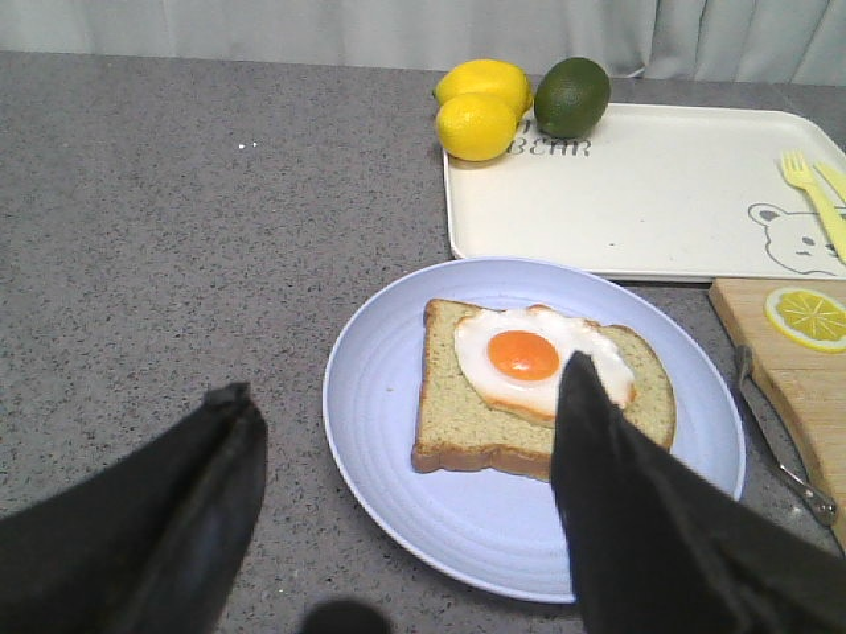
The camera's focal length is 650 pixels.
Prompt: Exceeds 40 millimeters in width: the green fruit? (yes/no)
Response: Yes.

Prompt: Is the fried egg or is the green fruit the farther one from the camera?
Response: The green fruit lies farther out.

